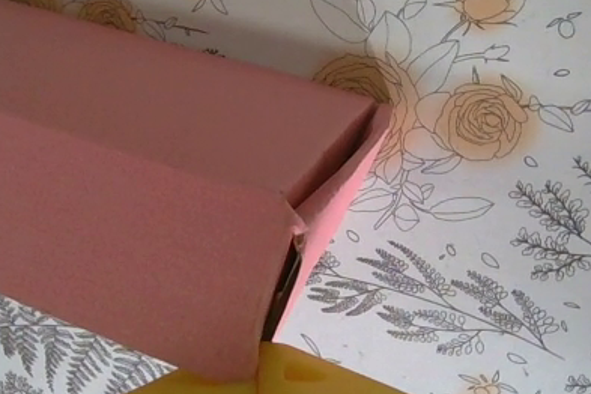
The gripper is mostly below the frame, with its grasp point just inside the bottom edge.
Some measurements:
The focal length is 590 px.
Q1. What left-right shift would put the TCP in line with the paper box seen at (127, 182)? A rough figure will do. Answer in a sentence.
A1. With respect to the gripper tips, the lateral displacement of the paper box is 2 centimeters to the left.

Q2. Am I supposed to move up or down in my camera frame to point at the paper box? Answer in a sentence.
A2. For the fingers to point right at the paper box, the wrist-cam view says move up.

